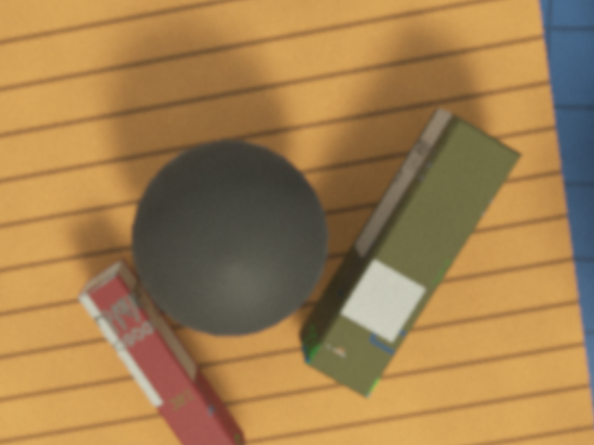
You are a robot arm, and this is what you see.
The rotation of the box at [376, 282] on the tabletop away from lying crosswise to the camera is 59°.
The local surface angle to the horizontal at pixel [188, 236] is 25°.
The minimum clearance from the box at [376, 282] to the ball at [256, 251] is 7 mm.
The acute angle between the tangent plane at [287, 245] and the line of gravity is 56°.
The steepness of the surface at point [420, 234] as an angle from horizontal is 0°.
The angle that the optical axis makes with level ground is 78°.
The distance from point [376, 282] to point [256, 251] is 34 mm.
